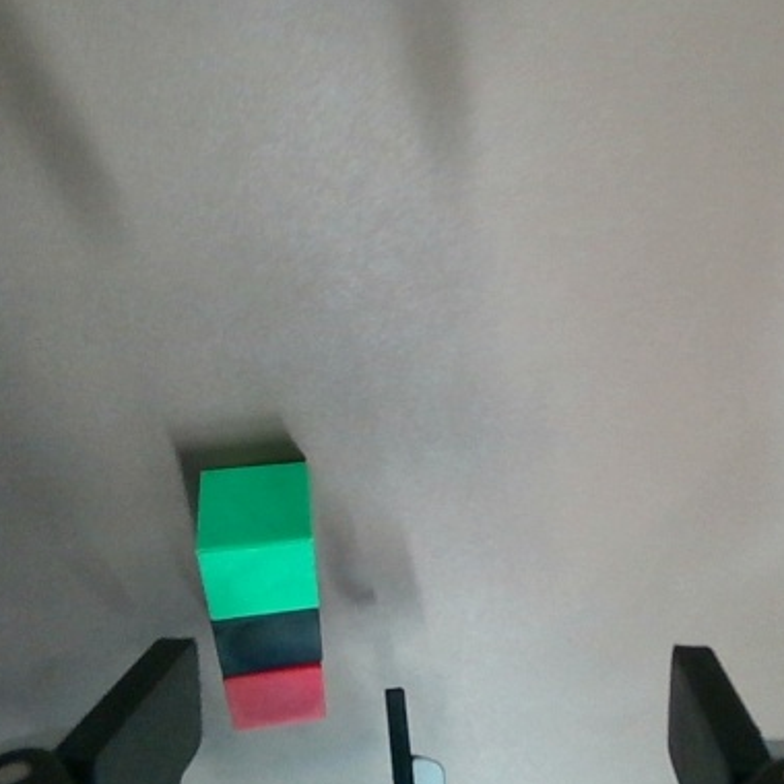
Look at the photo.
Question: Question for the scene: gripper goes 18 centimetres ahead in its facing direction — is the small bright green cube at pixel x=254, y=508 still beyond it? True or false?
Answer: False.

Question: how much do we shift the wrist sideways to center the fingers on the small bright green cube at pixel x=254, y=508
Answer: Left 2 inches.

